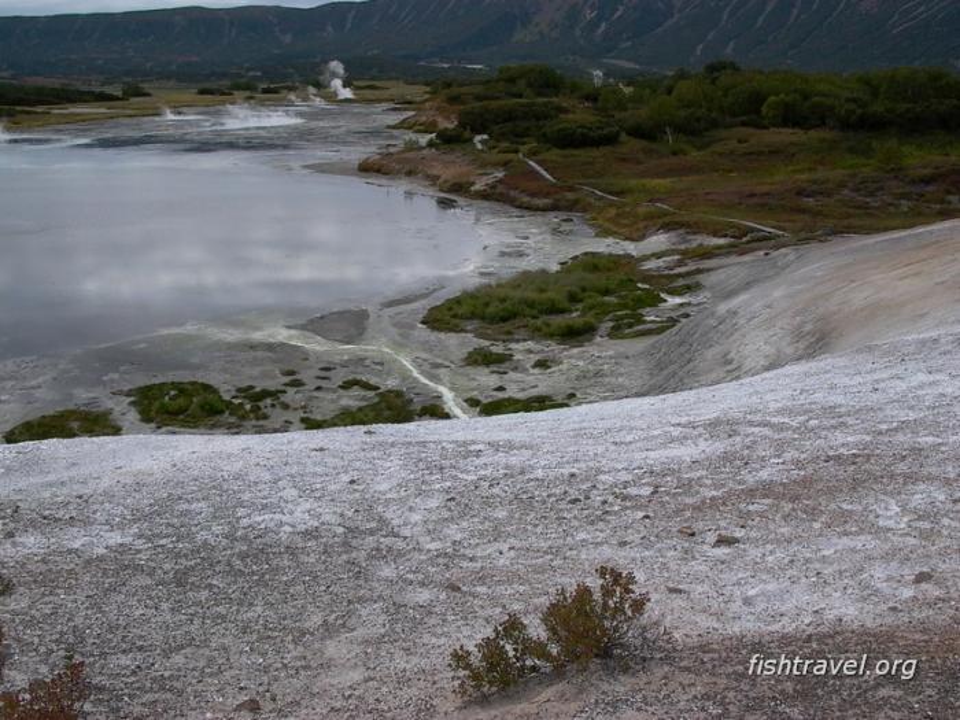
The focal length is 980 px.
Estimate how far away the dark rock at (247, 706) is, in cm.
785.2
